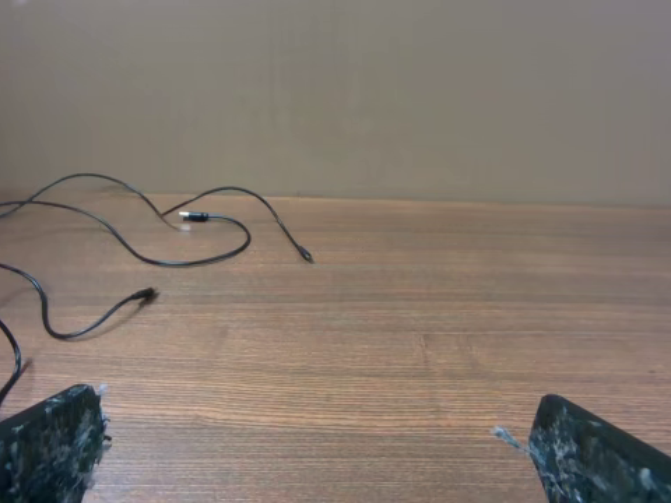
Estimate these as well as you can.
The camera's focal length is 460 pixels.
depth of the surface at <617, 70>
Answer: 546 millimeters
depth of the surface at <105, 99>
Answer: 565 millimeters
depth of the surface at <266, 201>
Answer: 560 millimeters
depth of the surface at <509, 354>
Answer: 366 millimeters
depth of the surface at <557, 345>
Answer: 377 millimeters
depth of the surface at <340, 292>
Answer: 430 millimeters
